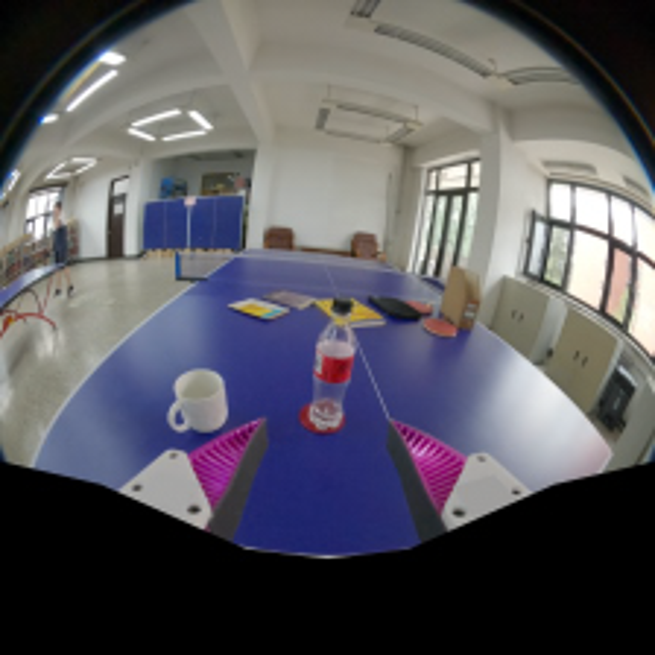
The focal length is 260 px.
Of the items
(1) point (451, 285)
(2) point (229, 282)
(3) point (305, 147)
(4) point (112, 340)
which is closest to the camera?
(1) point (451, 285)

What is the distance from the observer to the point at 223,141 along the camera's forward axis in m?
4.870

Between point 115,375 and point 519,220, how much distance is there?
167.07 inches

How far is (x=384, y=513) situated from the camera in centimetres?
29.3

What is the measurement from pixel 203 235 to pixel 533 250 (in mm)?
7073

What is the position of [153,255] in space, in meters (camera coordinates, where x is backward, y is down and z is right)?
(-5.709, -1.978, -4.871)

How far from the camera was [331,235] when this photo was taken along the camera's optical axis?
20.754ft

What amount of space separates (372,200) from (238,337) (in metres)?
6.431

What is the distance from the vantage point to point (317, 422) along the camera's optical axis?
447 mm

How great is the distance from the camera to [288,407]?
0.500 m

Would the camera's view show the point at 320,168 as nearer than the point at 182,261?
No

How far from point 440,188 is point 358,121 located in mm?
2417

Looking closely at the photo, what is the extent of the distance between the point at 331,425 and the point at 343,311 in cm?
21.6

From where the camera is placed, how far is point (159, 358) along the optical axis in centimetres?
57.6

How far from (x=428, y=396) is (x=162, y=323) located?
0.869 m

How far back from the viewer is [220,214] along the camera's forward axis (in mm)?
5534

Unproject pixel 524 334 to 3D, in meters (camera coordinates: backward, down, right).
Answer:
(-2.509, 0.103, 2.488)

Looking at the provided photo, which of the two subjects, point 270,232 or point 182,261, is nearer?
point 182,261

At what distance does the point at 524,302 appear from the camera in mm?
2533

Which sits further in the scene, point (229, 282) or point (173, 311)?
point (229, 282)

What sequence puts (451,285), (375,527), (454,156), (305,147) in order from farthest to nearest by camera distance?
(305,147), (454,156), (451,285), (375,527)

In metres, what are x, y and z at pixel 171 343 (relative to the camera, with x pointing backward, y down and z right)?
(-0.657, 0.050, -0.466)

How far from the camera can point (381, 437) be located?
1.468 ft
